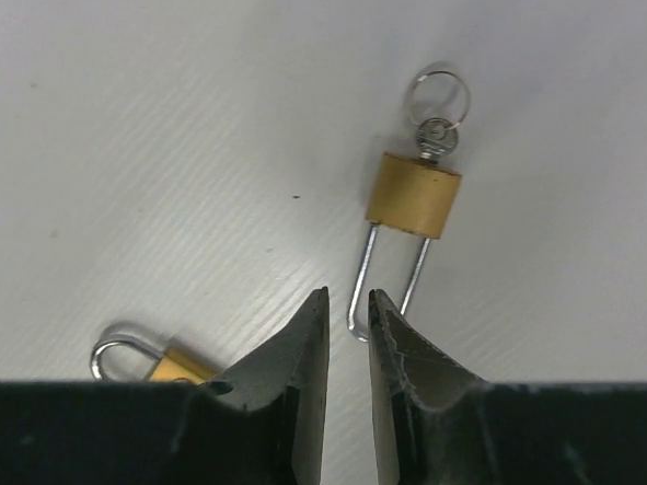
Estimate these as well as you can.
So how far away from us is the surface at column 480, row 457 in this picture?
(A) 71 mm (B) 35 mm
(B)
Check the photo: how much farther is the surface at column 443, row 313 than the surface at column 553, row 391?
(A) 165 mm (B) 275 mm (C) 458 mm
(A)
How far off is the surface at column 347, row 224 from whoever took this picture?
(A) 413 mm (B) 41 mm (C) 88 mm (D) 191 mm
(D)
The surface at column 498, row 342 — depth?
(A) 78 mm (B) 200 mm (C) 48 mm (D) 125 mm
(B)
